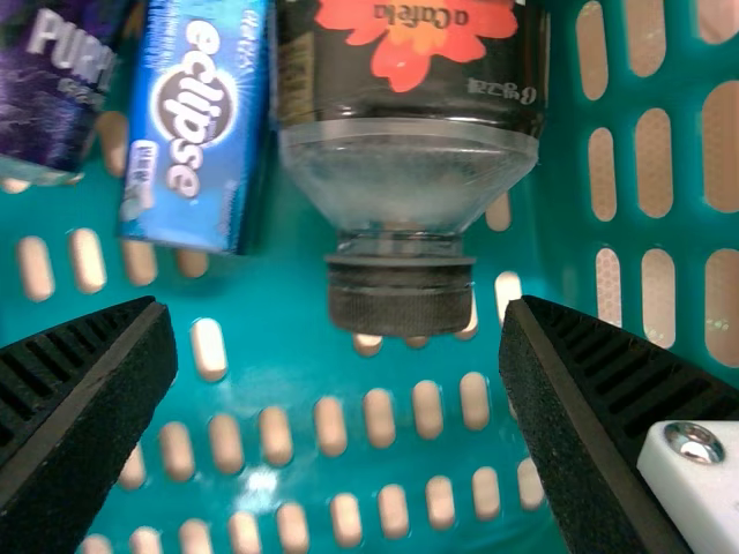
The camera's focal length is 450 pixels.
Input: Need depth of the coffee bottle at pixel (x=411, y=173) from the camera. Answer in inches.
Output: The camera is 3.8 inches from the coffee bottle at pixel (x=411, y=173).
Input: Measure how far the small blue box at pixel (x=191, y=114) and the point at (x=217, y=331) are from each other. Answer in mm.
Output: The distance is about 72 millimeters.
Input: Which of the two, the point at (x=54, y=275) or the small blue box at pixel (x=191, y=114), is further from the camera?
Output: The more distant is the point at (x=54, y=275).
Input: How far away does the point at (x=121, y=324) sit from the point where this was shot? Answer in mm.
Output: It's 101 millimeters away.
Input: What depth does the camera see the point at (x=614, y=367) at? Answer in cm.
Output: I'd estimate 8.5 centimeters.
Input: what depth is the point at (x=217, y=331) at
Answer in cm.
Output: The point at (x=217, y=331) sits about 15.8 centimeters away.
